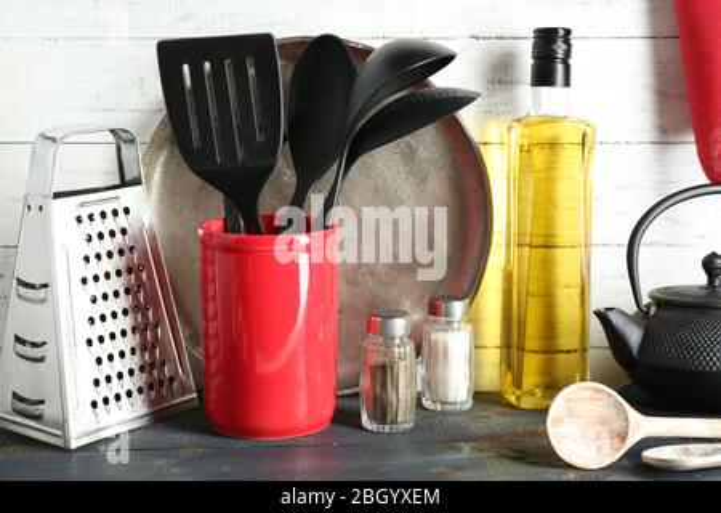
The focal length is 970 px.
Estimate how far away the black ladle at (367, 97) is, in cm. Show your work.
Edges: (455, 52), (324, 217)
Actual span across the view: about 20.6 cm
Span in pixels = sqrt((455 - 324)^2 + (217 - 52)^2) = 211 px
Depth = focal length * actual span / span in pixels = 970 * 20.6 / 211 = 94.7 cm
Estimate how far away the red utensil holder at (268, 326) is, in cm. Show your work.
Edges: (268, 214), (268, 438)
Actual span across the view: about 22.2 cm
Span in pixels = 438 - 214 = 224 px
Depth = focal length * actual span / span in pixels = 970 * 22.2 / 224 = 96.1 cm
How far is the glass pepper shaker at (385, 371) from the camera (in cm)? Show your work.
Edges: (388, 309), (388, 433)
Actual span across the view: about 12.9 cm
Span in pixels = 433 - 309 = 124 px
Depth = focal length * actual span / span in pixels = 970 * 12.9 / 124 = 100.9 cm
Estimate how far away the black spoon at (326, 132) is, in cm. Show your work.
Edges: (332, 34), (300, 209)
Actual span across the view: about 18.7 cm
Span in pixels = sqrt((332 - 300)^2 + (209 - 34)^2) = 178 px
Depth = focal length * actual span / span in pixels = 970 * 18.7 / 178 = 101.9 cm
